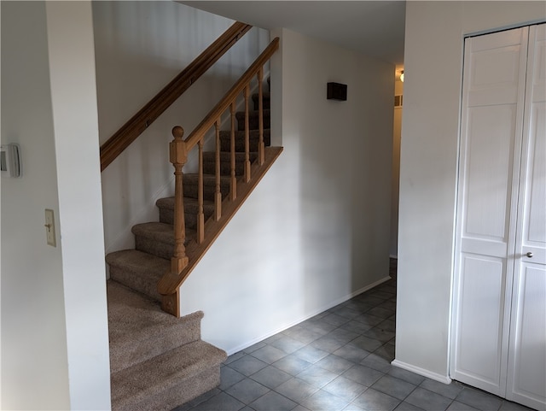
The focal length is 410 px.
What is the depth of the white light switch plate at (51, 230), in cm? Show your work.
Opposite edges: (48, 208), (51, 246)
Real size ≈ 12.8 cm
Size in pixels = √((51 − 48)² + (246 − 208)²) = 38 px
Distance = focal length × real size / size in pixels = 410 × 12.8 / 38 = 138.1 cm
